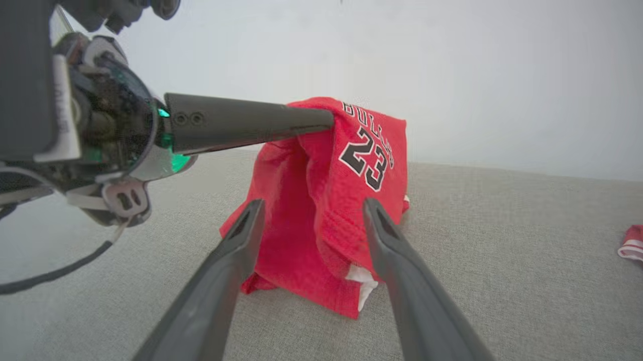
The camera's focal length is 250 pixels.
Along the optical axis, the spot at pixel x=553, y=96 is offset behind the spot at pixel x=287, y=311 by 6.2 in.
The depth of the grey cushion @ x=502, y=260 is 8.7 in.
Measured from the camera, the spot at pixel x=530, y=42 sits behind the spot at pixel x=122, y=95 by 10.0 in.
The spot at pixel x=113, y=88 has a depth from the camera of 3.6 in.
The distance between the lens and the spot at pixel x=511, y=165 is 18.0 in.
